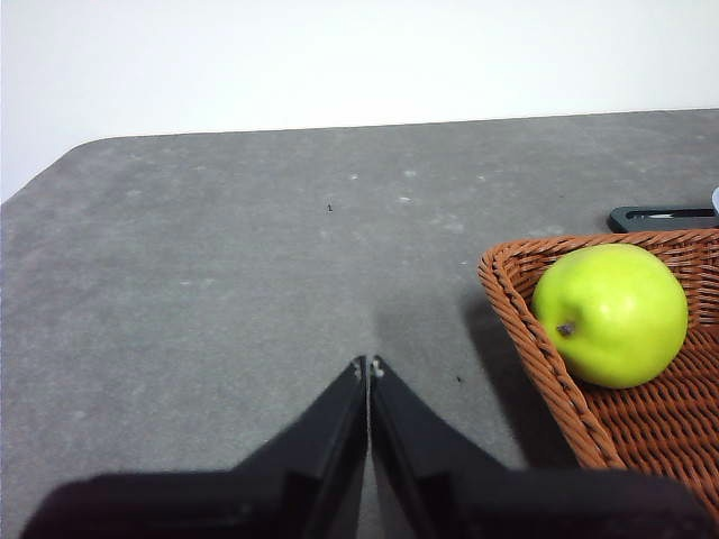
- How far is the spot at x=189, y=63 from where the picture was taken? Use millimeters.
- Around 704 mm.
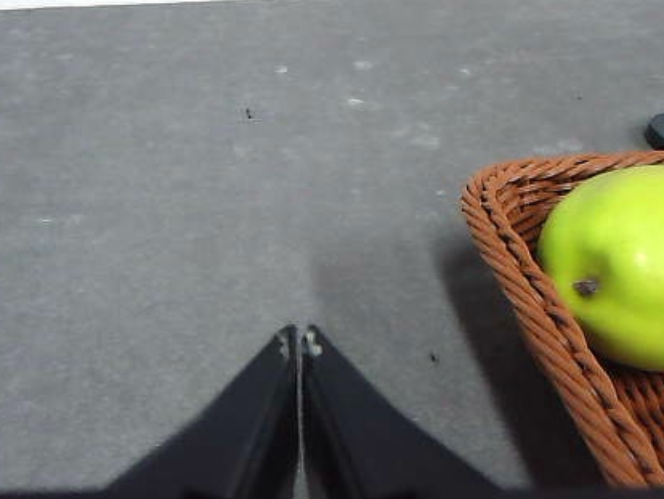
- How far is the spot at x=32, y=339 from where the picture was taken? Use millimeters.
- Around 318 mm.
